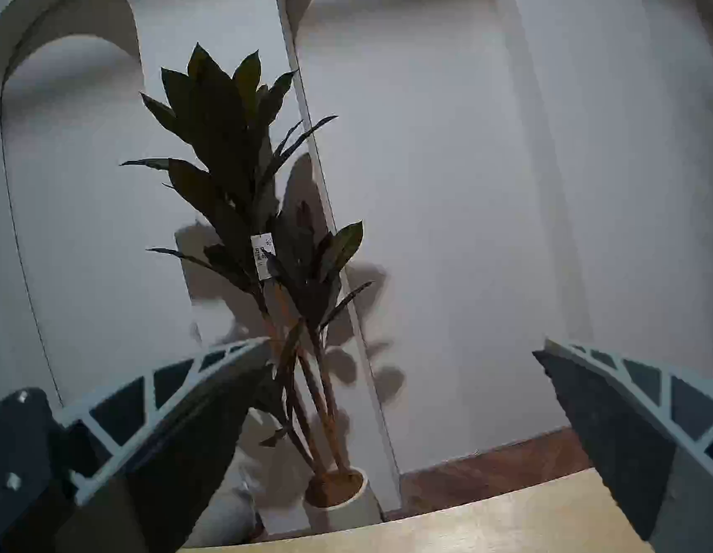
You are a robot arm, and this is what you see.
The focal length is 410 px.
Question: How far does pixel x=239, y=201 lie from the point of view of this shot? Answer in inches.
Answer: 46.0

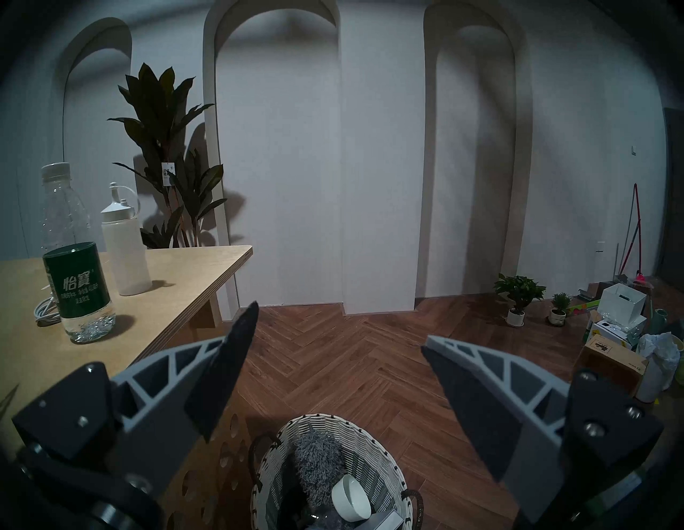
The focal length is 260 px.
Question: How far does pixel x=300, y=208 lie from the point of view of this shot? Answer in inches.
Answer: 70.1

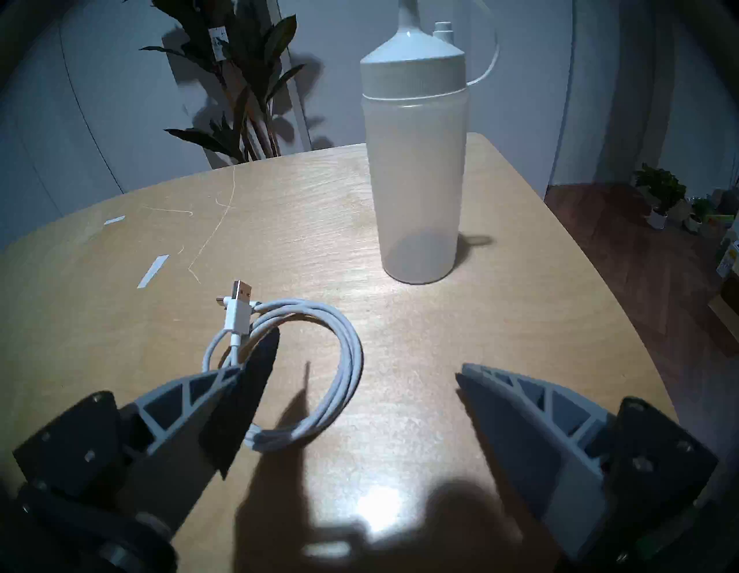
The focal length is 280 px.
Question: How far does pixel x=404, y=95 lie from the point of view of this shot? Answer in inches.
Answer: 4.2

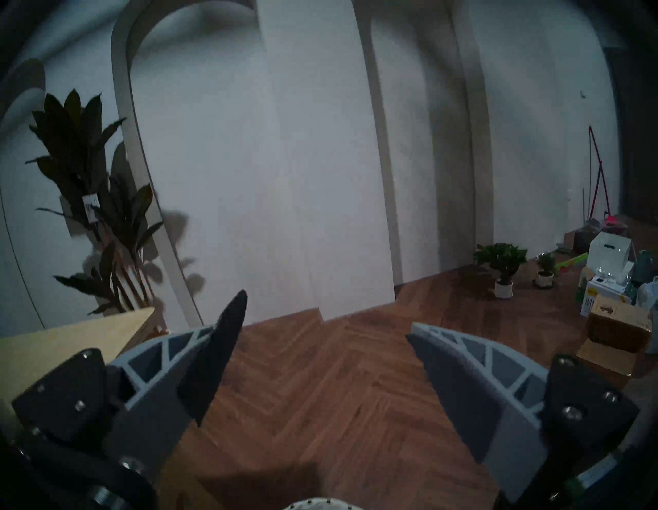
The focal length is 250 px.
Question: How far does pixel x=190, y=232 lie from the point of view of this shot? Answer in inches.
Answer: 58.1

